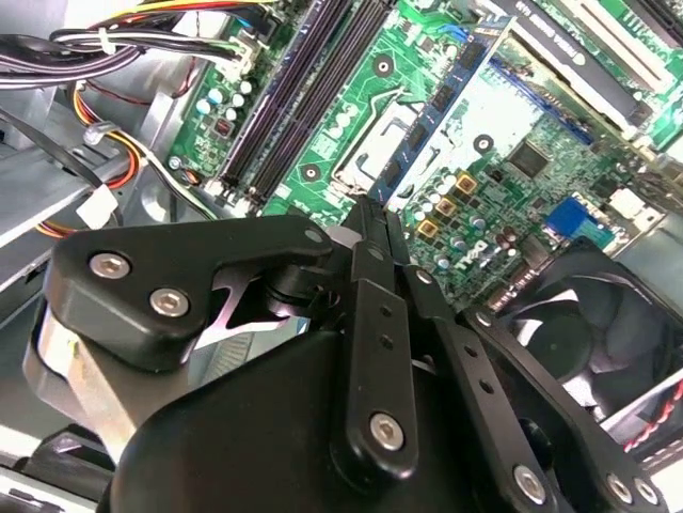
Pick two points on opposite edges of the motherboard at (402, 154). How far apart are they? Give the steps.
Physical size ≈ 26.3 cm
Opposite edges: (170, 154), (666, 154)
Size in the image = 666 − 170 = 496 px
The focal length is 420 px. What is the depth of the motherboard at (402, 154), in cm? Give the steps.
Distance = focal length × physical size ÷ size in the image = 420 × 26.3 ÷ 496 = 22.3 cm
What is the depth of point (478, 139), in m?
0.25
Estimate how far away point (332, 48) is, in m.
0.23
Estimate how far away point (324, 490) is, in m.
0.06
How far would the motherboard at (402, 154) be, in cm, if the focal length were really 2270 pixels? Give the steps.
Distance = focal length × physical size ÷ size in the image = 2270 × 26.3 ÷ 496 = 120.4 cm
